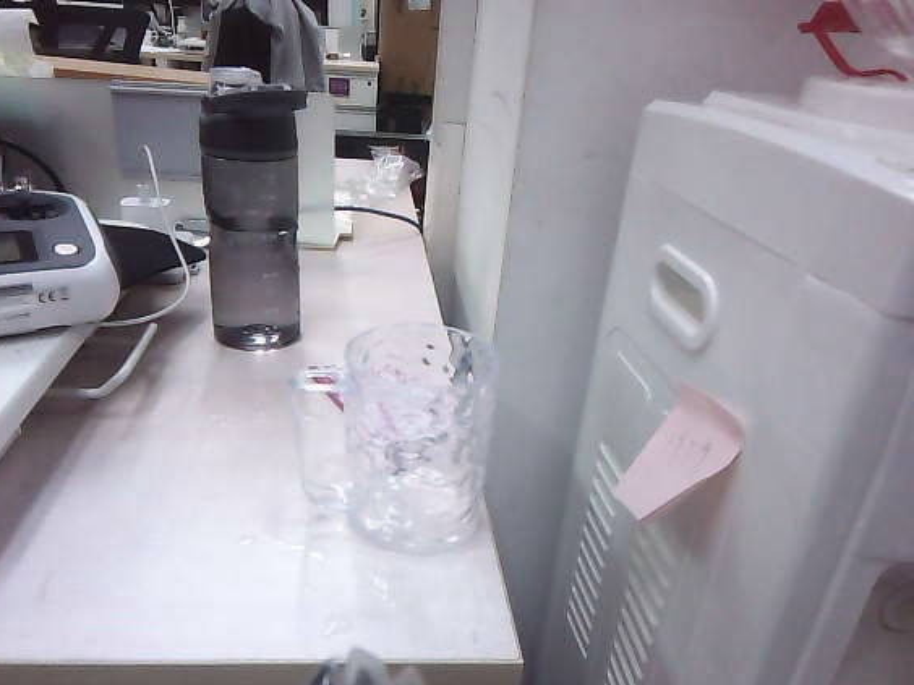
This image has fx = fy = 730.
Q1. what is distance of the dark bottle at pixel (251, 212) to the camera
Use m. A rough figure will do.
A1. 0.55

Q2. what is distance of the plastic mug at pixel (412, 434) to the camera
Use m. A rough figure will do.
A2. 0.35

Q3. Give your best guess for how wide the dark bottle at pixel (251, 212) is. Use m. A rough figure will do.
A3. 0.07

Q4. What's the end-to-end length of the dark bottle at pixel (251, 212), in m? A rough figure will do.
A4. 0.19

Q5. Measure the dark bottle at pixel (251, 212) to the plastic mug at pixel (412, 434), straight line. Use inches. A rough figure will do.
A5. 11

